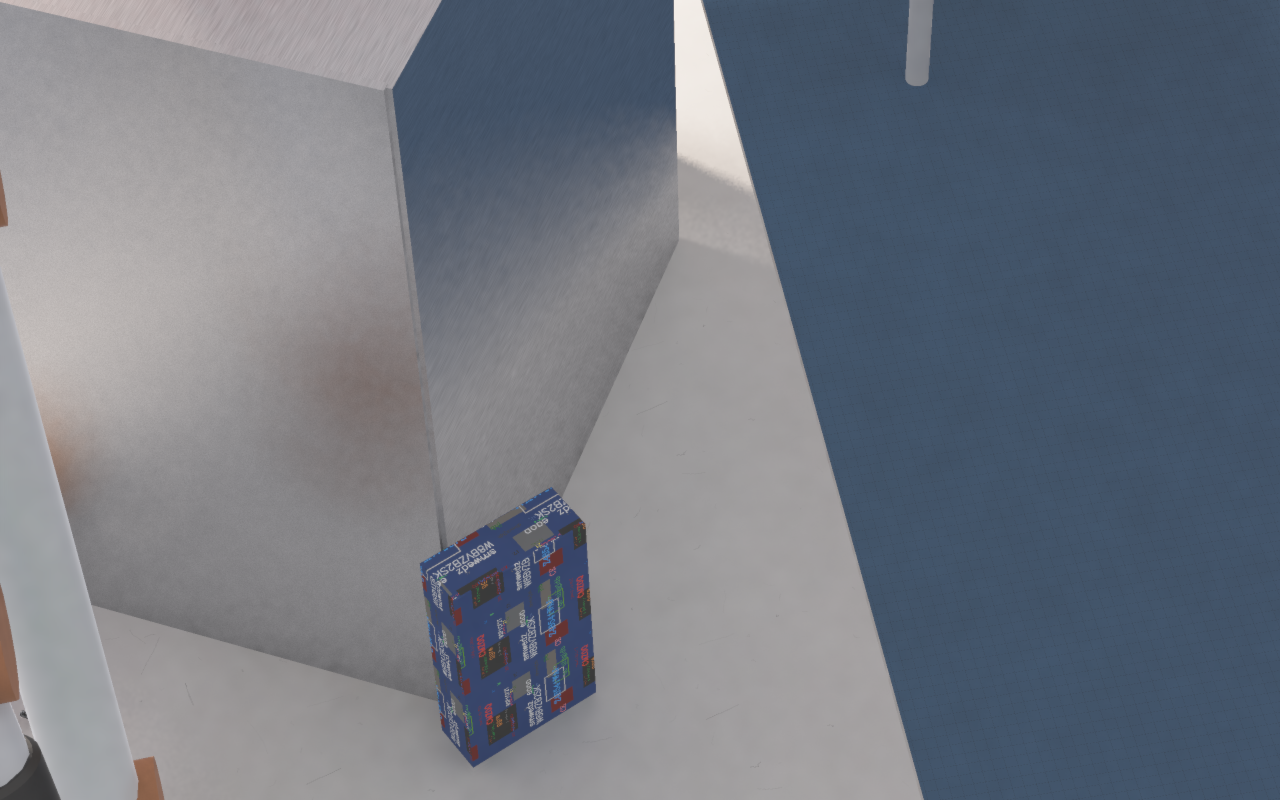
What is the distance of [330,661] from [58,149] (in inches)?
18.35

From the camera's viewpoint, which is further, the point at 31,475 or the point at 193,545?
the point at 193,545

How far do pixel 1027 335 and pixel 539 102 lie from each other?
1.69 metres

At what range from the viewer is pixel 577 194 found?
2.01 m

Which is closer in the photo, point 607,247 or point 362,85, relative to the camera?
point 362,85

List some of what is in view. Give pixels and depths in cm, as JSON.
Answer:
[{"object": "box", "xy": [510, 625], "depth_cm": 193.2}]

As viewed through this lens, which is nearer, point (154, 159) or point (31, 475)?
point (31, 475)

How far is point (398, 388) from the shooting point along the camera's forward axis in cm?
180.1

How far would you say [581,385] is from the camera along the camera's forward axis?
213.6cm

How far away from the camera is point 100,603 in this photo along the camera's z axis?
2.10 metres

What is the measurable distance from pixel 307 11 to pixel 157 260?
0.700 ft

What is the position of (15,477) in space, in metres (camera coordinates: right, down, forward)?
(-0.324, 0.040, 1.600)

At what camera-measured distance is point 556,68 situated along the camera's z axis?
6.201ft

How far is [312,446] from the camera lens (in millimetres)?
1876

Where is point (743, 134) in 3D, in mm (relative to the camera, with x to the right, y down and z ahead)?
(124, -318, 3695)

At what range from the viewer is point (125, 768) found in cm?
181.6

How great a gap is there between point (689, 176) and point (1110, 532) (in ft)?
3.61

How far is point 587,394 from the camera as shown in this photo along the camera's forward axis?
7.079 ft
